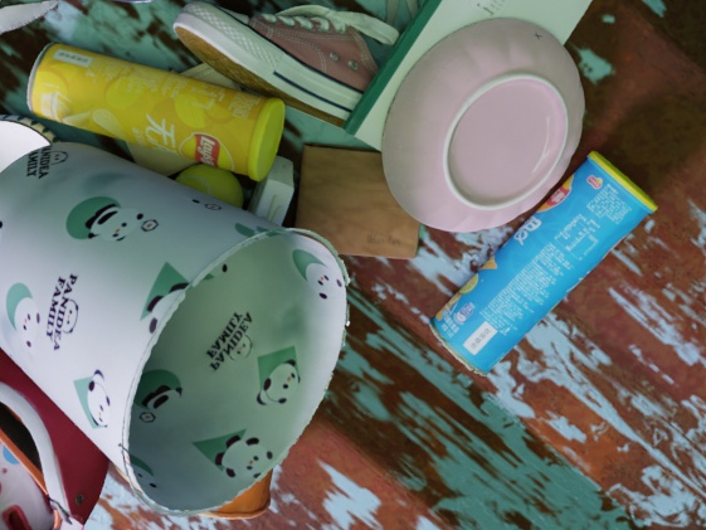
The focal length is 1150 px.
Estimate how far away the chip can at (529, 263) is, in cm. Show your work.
Edge pixels: (627, 177), (452, 354)
True span parallel to the image plane ~ 21.8 cm
Span in the image = sqrt((627 - 452)**2 + (354 - 177)**2) = 249 px
Depth = focal length * true span / span in the image = 1150 * 21.8 / 249 = 100.7 cm
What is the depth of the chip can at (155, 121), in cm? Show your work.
Edge pixels: (29, 74), (279, 145)
True span parallel to the image plane ~ 22.2 cm
Span in the image = sqrt((279 - 29)**2 + (145 - 74)**2) = 260 px
Depth = focal length * true span / span in the image = 1150 * 22.2 / 260 = 98.2 cm
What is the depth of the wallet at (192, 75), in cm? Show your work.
Edge pixels: (224, 75), (141, 162)
True span parallel to the image plane ~ 10.8 cm
Span in the image = sqrt((224 - 141)**2 + (162 - 75)**2) = 120 px
Depth = focal length * true span / span in the image = 1150 * 10.8 / 120 = 103.5 cm
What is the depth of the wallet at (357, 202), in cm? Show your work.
Edge pixels: (295, 224), (419, 224)
True span parallel to the image plane ~ 11.1 cm
Span in the image = 419 - 295 = 124 px
Depth = focal length * true span / span in the image = 1150 * 11.1 / 124 = 102.9 cm
